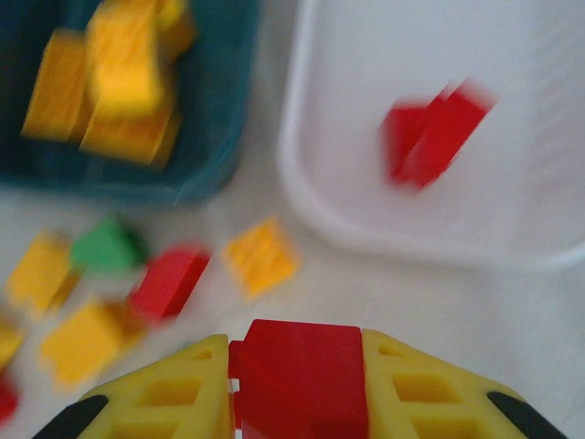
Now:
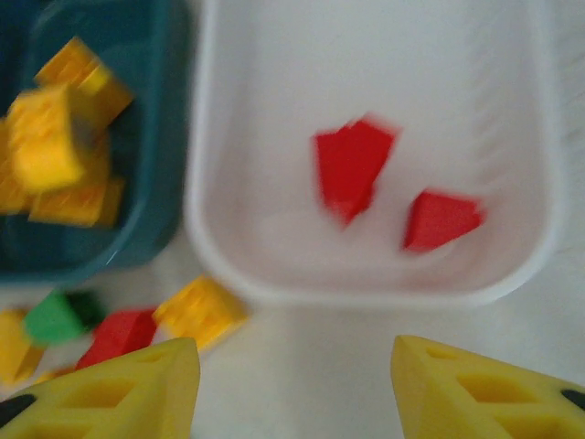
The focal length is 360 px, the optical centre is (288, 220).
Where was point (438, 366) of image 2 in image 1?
on the gripper
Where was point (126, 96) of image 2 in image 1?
[192, 36]
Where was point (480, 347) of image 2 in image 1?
[510, 320]
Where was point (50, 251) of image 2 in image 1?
[91, 182]
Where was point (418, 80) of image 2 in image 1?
[480, 70]
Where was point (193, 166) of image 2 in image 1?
[289, 109]
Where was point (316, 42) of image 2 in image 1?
[388, 17]
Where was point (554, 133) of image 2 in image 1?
out of view
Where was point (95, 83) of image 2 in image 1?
[173, 11]
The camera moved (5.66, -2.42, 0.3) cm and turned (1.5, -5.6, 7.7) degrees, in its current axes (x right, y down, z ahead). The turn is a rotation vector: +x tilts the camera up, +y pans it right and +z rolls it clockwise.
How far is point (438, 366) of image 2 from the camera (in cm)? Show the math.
In image 1: it moves with the camera, so can't triangulate
Estimated depth ≈ 7.2 cm
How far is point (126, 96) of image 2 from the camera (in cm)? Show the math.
In image 1: (192, 36)
Lens distortion: small
Without the rotation = (192, 36) rotated by (-1.5, 5.6, -7.7) degrees = (208, 64)
Shift in x = 208 − 126 = 82 px
Pixels from centre = 208 − 288 = -80 px
Depth = (focal length × move right − pixels from centre × move ahead) ÷ shift = (360 × 5.66 − (-80) × 0.3) ÷ 82 = (2037.6 − (-24)) ÷ 82 = 2061.6 ÷ 82 = 25.1 cm
